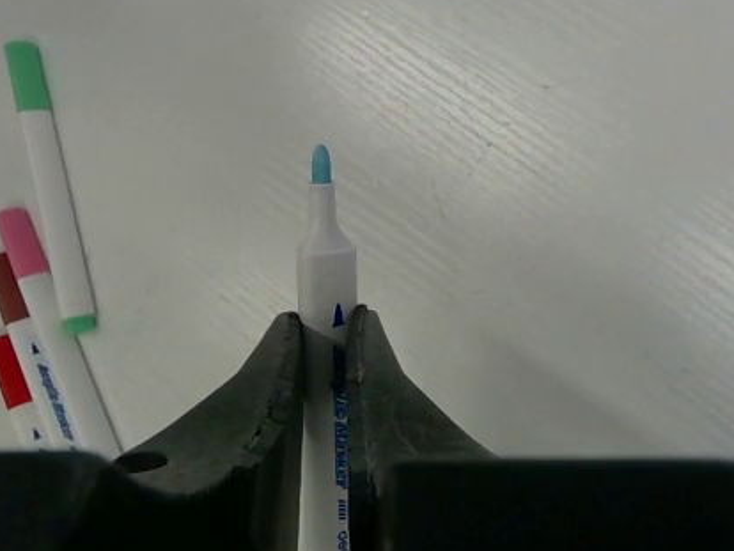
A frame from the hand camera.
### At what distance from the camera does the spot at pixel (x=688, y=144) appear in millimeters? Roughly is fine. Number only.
206

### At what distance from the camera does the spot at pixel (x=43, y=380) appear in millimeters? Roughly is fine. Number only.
278

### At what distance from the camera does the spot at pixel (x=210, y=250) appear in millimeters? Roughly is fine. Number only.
257

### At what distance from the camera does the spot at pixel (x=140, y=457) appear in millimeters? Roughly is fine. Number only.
75

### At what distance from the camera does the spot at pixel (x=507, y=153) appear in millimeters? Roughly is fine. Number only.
222

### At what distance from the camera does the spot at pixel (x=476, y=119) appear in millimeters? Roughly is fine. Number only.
225

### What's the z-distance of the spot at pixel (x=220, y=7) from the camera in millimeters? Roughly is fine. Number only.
251

